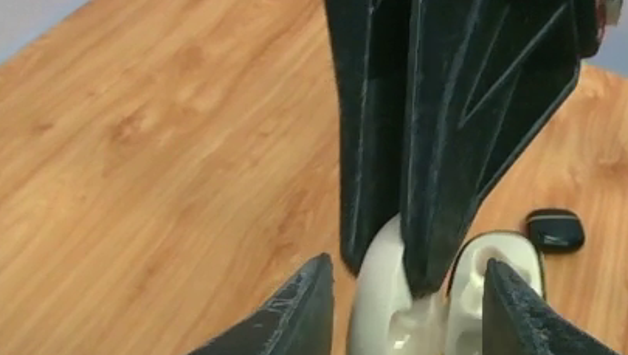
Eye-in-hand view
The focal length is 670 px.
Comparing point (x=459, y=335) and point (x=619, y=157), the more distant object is point (x=619, y=157).
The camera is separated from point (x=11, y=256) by 56 cm.
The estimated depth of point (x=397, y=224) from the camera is 15 cm.
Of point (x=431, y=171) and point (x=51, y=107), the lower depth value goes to point (x=431, y=171).
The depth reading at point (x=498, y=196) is 62 cm.
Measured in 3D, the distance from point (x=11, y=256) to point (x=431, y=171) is 49 cm.
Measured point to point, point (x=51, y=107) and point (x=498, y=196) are 43 cm apart.
